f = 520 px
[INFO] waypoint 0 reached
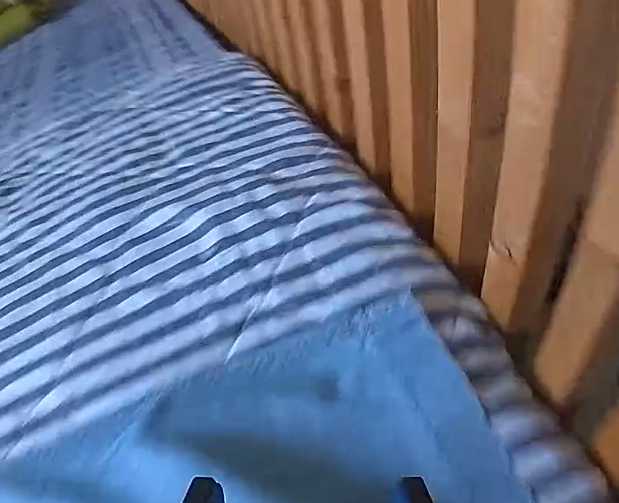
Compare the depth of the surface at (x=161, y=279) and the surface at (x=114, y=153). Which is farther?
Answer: surface at (x=114, y=153)
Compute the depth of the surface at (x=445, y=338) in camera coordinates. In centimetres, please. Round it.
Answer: 26
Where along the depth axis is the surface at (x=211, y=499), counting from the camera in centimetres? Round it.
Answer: 10
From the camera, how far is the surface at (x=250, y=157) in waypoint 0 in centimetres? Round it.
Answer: 40
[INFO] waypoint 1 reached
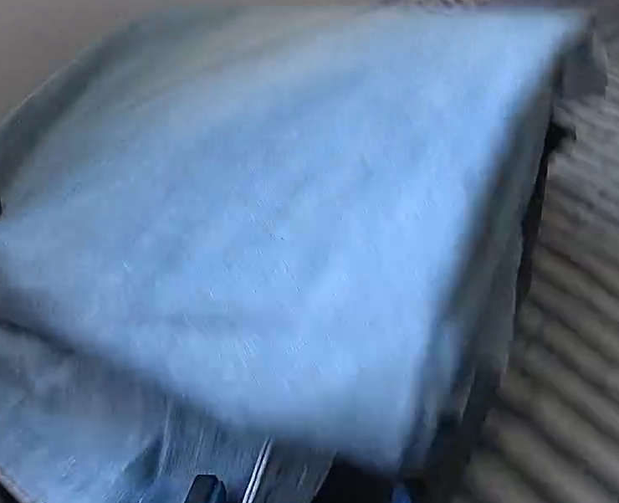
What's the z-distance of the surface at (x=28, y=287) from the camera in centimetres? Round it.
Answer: 15
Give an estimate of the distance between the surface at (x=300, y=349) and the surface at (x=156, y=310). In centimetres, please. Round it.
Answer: 4
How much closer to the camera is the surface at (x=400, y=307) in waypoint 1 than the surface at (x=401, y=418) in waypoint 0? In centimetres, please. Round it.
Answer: 13
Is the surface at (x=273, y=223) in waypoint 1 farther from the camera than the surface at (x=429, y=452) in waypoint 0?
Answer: nope
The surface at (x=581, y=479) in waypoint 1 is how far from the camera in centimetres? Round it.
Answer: 17
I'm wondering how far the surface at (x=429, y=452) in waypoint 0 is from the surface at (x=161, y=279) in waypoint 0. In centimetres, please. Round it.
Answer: 20
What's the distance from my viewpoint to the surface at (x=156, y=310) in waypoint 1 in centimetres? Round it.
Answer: 13
